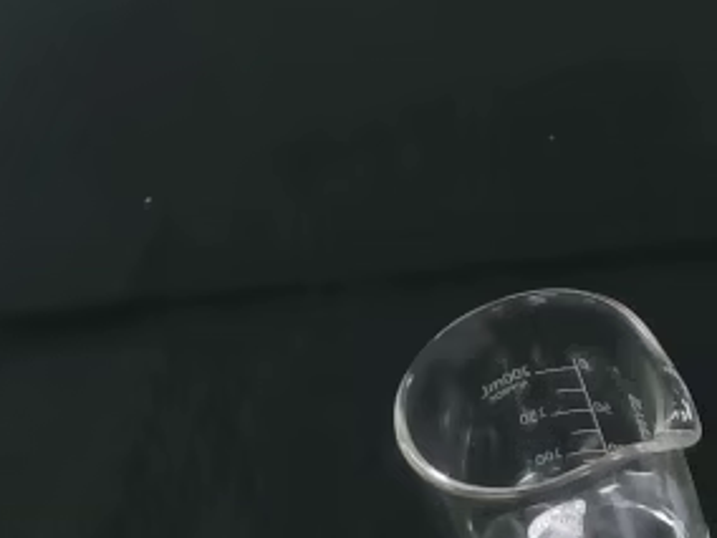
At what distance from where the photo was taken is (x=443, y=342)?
0.40 metres

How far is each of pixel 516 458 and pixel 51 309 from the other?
0.864 feet

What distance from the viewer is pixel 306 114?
681 mm

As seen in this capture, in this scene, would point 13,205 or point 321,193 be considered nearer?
point 321,193

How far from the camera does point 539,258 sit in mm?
561

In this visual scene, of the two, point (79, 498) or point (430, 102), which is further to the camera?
point (430, 102)

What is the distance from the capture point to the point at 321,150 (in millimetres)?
657

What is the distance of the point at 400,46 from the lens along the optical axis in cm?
69.9

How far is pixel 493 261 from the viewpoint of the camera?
56.8cm

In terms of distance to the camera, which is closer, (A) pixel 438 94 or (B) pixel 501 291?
(B) pixel 501 291

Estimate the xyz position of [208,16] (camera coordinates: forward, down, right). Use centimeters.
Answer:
(77.6, -12.8, -7.6)

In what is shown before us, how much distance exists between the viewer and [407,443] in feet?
1.24

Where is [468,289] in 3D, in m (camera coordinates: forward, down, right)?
(0.560, 0.007, 0.040)

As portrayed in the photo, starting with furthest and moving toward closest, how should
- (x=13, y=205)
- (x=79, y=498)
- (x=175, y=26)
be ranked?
1. (x=175, y=26)
2. (x=13, y=205)
3. (x=79, y=498)

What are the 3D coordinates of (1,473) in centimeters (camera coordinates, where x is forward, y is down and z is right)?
(56.9, 7.3, -12.7)

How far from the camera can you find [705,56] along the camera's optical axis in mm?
619

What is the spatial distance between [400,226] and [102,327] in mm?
123

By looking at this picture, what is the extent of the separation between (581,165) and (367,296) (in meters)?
0.10

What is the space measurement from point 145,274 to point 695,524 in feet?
0.97

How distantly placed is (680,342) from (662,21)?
193 millimetres

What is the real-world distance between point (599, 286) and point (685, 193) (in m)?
0.05

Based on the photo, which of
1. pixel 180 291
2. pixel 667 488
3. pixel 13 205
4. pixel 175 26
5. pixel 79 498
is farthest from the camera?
pixel 175 26

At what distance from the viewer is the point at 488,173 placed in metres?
0.61
